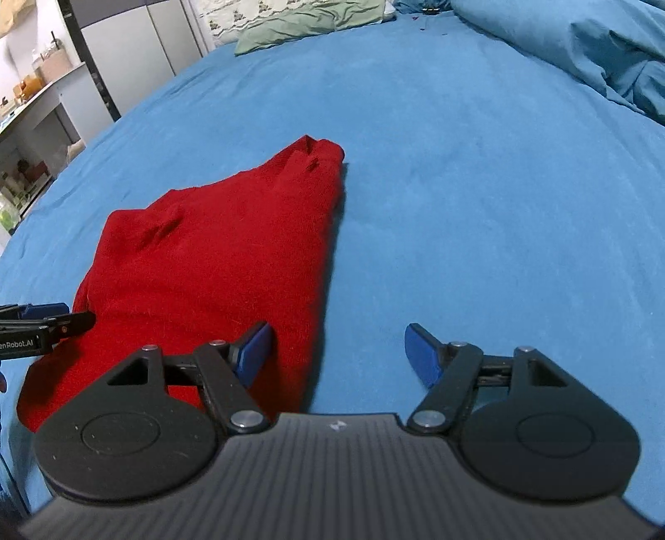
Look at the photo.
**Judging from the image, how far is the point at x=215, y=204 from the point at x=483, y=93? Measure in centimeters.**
32.3 centimeters.

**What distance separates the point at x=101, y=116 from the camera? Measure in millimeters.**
786 millimeters.

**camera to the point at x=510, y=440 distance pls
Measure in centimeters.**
4.6 centimeters.

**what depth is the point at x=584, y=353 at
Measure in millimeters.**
112 millimeters.

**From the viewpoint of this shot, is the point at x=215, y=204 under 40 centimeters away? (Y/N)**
Y.

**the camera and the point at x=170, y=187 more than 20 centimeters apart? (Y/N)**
Y.

